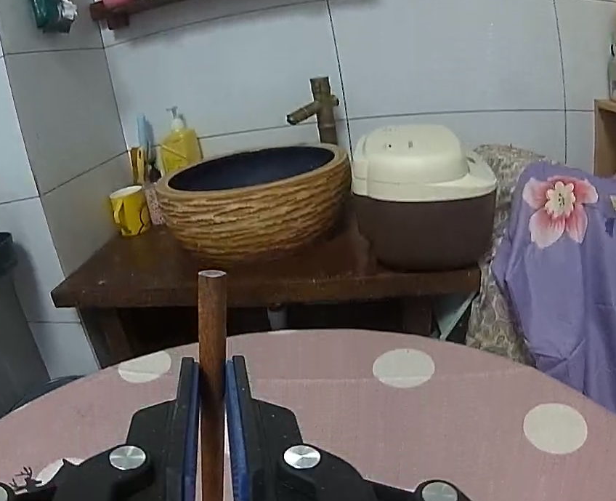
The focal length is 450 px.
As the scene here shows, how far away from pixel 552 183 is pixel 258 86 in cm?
70.6

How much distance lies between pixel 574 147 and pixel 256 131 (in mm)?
853

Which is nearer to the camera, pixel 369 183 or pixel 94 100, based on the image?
pixel 369 183

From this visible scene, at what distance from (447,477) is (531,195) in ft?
1.644

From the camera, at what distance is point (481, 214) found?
63.4cm

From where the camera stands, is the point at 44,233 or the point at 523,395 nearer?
the point at 523,395

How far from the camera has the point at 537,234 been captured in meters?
0.648

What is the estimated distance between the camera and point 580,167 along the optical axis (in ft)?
3.412

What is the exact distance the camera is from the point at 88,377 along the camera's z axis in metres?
0.509

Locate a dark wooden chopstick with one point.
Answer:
(210, 442)

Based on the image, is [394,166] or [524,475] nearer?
[524,475]

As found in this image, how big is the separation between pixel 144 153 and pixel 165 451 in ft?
3.594

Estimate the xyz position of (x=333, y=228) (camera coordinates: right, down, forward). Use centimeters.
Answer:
(5.1, -4.2, 87.4)

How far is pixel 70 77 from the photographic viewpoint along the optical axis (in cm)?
86.4

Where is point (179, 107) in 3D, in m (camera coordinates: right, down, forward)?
(-0.316, -0.369, 1.068)

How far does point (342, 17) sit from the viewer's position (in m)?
0.954

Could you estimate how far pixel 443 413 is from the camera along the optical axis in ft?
1.355

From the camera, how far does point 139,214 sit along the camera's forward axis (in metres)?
1.015
